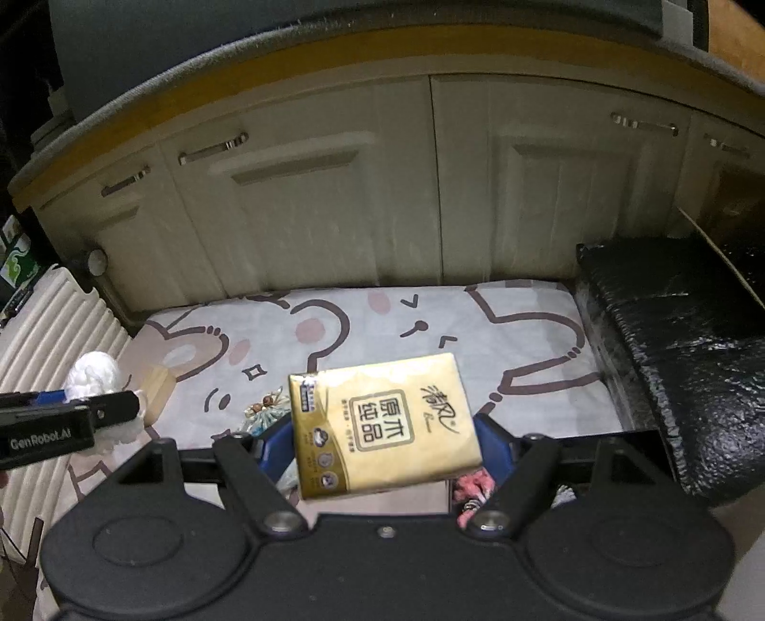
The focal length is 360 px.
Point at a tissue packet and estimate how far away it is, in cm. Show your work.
Position in the image: (386, 425)
Edges: (294, 438), (470, 413)
Apparent size = sqrt((470 - 294)**2 + (438 - 413)**2) = 178 px
Physical size ~ 6.3 cm
Distance from the camera = focal length * physical size / apparent size = 360 * 6.3 / 178 = 12.7 cm
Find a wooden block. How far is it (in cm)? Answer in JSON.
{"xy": [158, 384], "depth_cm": 41.3}
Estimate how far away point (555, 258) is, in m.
0.463
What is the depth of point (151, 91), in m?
0.264
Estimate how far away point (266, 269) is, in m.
0.508
